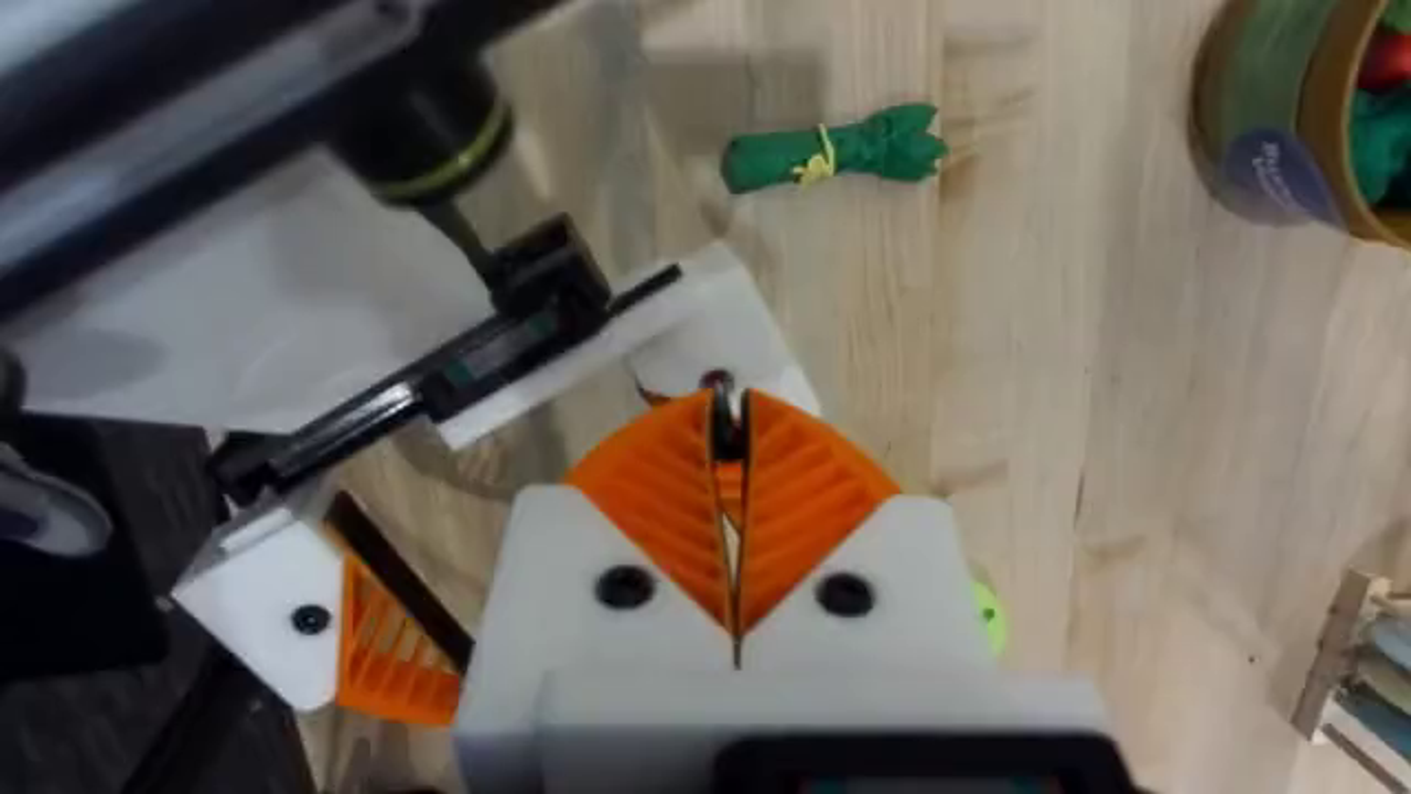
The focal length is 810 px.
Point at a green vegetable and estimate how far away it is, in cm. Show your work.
Location: (838, 153)
Edges: (721, 179), (939, 138)
Span in pixels = sqrt((939 - 721)^2 + (179 - 138)^2) = 222 px
Actual span ≈ 10.0 cm
Distance from the camera = focal length * actual span / span in pixels = 810 * 10.0 / 222 = 36.5 cm
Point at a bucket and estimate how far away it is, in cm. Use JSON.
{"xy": [1323, 133], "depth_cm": 31.8}
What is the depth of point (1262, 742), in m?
0.555
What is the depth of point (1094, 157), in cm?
39.7
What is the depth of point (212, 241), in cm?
10.9
